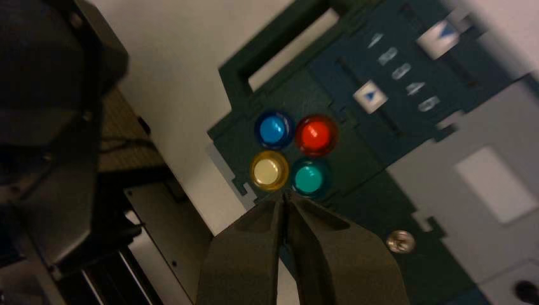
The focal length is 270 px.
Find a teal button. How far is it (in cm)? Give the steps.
Position in the image: (309, 178)
Opposite edges: (295, 179), (323, 179)
Apparent span = 323 − 295 = 28 px
Actual span ≈ 2.1 cm
Distance from the camera = focal length × actual span ÷ apparent span = 270 × 2.1 ÷ 28 = 20.2 cm
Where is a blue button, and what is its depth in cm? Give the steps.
Position in the image: (272, 126)
Opposite edges: (272, 115), (272, 143)
Apparent span = 143 − 115 = 28 px
Actual span ≈ 2.2 cm
Distance from the camera = focal length × actual span ÷ apparent span = 270 × 2.2 ÷ 28 = 21.2 cm
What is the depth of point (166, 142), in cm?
27.1
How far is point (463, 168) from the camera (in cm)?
18.3
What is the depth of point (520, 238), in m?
0.176
